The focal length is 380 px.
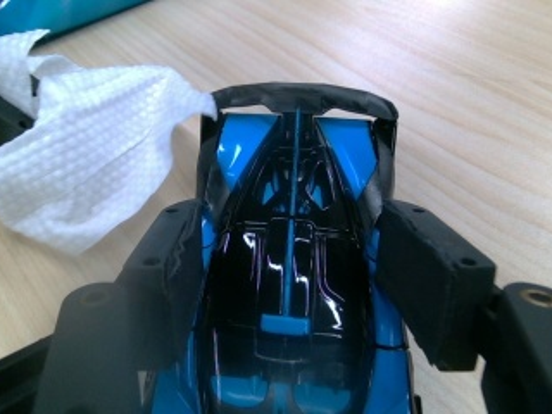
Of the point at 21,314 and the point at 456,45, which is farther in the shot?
the point at 456,45

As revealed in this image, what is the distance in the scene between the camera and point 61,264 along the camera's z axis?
0.130m

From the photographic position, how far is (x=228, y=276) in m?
0.086

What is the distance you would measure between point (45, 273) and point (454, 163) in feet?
0.530

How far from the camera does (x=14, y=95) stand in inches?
4.73

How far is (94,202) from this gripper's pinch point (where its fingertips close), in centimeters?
6.8

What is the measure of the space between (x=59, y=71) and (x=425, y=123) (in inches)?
5.94

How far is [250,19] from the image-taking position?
0.696 ft

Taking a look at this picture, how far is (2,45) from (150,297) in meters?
0.109

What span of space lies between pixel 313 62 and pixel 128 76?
9.6 centimetres

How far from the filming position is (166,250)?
0.226ft

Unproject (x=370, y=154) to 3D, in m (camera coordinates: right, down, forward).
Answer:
(0.027, -0.015, 0.108)

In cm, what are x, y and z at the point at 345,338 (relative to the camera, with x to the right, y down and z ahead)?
(1.6, 3.0, 8.5)

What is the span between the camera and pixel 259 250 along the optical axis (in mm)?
88

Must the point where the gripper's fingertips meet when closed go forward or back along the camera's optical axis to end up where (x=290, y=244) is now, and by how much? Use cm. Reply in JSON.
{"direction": "back", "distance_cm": 2.5}

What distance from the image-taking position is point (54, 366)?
0.047 m

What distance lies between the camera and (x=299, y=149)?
0.109 m

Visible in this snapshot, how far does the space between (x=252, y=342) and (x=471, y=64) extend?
0.587 ft

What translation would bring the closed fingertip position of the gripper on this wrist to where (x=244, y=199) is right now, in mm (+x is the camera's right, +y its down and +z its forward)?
(-12, -8, -14)

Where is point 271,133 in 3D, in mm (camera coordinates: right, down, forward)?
(-1, -22, 114)

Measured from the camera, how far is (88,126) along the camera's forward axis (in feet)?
0.401

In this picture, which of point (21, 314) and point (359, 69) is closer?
point (21, 314)

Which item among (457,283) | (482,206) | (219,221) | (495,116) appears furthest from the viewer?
(495,116)

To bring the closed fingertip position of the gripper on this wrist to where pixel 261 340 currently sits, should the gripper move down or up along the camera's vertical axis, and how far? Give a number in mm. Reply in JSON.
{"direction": "down", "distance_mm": 22}

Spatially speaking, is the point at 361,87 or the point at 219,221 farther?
the point at 361,87

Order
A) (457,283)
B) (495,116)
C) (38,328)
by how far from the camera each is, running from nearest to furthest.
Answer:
(457,283), (38,328), (495,116)

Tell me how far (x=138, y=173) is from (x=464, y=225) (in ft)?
0.391
